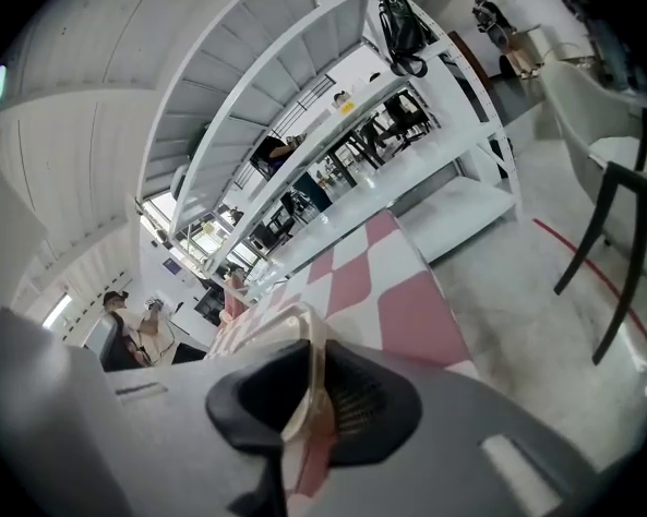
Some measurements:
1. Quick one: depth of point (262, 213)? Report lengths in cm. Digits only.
101.3
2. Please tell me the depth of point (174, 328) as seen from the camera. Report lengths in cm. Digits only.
259.3
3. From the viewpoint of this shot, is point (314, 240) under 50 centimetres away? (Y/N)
N
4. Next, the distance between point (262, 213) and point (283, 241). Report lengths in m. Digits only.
1.161
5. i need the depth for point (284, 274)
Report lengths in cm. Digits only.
111.4
